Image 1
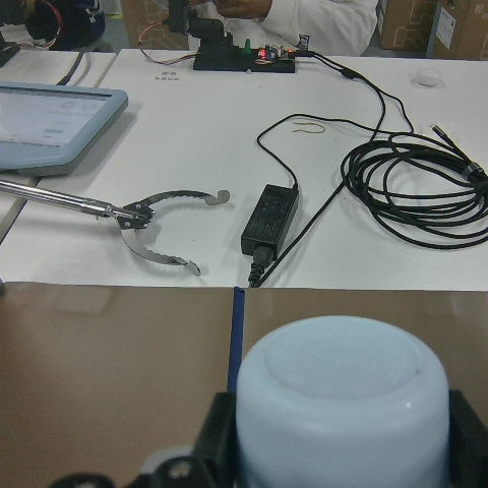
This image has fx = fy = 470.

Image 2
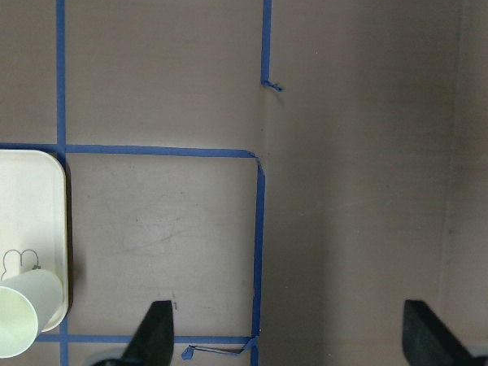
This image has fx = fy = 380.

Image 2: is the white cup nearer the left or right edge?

left

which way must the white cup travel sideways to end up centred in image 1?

left

